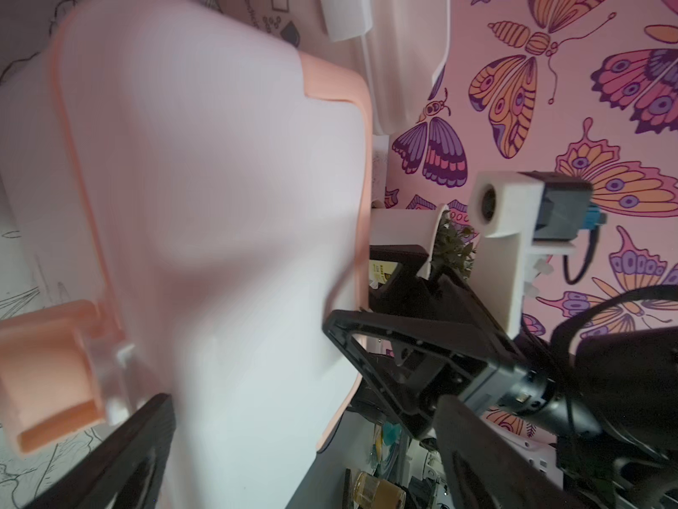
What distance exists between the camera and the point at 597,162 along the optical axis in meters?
0.532

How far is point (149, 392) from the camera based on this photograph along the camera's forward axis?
0.287 feet

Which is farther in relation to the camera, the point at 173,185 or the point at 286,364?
the point at 286,364

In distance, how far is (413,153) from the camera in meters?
0.665

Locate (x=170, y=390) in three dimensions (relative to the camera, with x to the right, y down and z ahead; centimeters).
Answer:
(-5.4, 4.0, 8.5)

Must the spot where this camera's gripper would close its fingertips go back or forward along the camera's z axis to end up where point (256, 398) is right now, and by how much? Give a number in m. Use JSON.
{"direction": "forward", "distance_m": 0.019}

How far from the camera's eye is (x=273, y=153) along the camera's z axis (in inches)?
3.83

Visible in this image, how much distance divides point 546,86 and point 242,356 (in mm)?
667

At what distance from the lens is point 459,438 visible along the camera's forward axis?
0.302 feet

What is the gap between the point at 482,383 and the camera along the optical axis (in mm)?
147

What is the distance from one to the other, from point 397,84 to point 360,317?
6.68 inches

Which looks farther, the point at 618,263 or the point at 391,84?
the point at 618,263

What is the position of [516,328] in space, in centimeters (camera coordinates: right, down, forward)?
(10.0, 4.0, 17.7)

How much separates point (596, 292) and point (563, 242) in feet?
1.734

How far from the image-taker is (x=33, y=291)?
15.2 centimetres

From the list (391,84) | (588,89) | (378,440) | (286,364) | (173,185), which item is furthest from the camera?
(378,440)

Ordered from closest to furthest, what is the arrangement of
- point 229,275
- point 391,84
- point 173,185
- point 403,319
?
point 173,185 → point 229,275 → point 403,319 → point 391,84

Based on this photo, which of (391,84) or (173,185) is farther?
(391,84)

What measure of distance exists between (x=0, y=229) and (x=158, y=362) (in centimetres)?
14.8

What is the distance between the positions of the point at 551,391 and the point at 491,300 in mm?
65

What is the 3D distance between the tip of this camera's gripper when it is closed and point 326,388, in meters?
0.081

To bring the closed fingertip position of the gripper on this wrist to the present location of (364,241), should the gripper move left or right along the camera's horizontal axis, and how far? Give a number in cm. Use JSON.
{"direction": "right", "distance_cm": 2.5}

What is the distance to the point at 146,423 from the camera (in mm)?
69

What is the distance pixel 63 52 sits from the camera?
5.8cm

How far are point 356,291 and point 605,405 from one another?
15.0 cm

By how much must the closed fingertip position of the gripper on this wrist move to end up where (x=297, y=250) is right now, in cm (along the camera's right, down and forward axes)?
(-0.8, -5.1, 2.6)

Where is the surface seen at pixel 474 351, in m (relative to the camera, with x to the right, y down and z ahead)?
(0.065, 0.044, 0.147)
